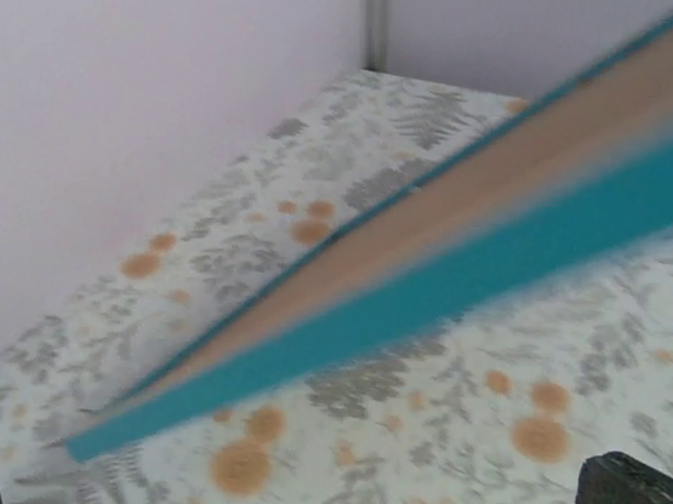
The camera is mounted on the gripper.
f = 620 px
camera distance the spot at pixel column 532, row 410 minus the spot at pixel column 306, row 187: -9.4 in
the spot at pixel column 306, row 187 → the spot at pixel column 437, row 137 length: 7.4 in
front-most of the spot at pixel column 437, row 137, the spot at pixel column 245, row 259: The spot at pixel column 245, row 259
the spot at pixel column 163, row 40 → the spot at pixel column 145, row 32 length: 1.1 in
